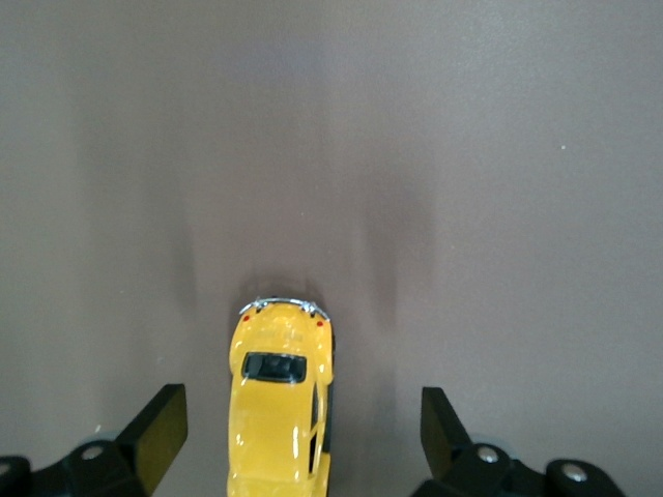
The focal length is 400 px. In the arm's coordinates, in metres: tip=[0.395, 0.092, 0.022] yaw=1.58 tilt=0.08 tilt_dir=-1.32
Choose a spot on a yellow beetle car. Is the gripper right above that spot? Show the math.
Yellow beetle car: at (280, 413)
Going straight down, the gripper lands at: (307, 396)
Error right in the picture ~ -0.009 m
Error up in the picture ~ -0.003 m
Picture right, in the arm's axes = (cos(yaw), sin(yaw)) = (cos(1.58), sin(1.58)) = (-0.009, 1.000)
Picture up, in the arm's axes = (-sin(yaw), cos(yaw)) = (-1.000, -0.009)
Move = error right * picture right + error up * picture up = -0.009 * (-0.009, 1.000) + (-0.003) * (-1.000, -0.009) = (0.003, -0.009) m
New position = tip + move = (0.395, 0.092) + (0.003, -0.009) = (0.398, 0.083) m
Length of the move = sqrt(0.003**2 + (-0.009)**2) = 0.009 m
Lined up (within 0.02 m)? 0.009 < 0.02, so yes
